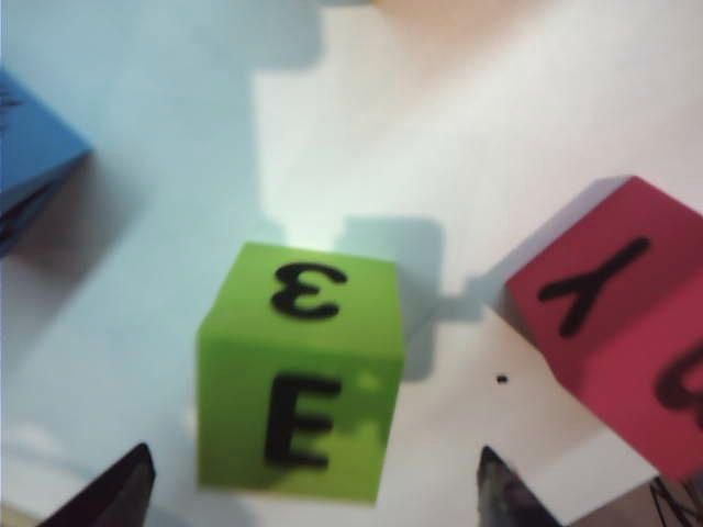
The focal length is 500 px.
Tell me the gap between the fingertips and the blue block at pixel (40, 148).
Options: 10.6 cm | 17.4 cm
10.6 cm
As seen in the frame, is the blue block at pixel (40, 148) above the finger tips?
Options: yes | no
yes
